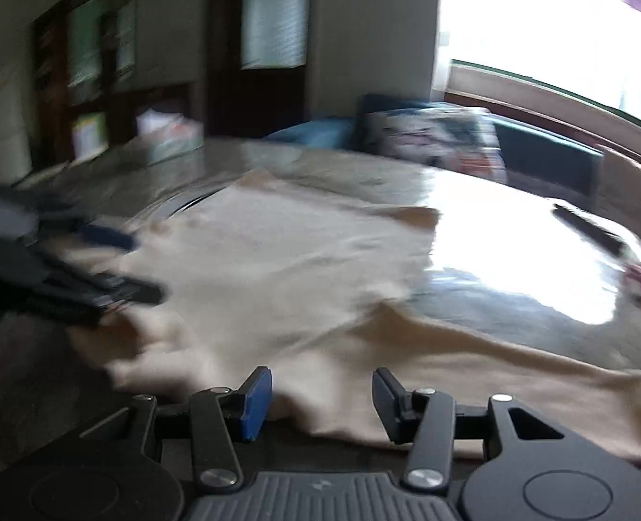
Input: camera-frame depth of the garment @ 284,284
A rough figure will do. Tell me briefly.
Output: The garment @ 284,284 is at a depth of 11 inches.
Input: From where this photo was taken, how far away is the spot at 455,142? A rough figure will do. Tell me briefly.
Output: The depth at the spot at 455,142 is 58 inches.
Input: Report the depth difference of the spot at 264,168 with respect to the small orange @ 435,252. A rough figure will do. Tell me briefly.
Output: The camera can't see the small orange from here.
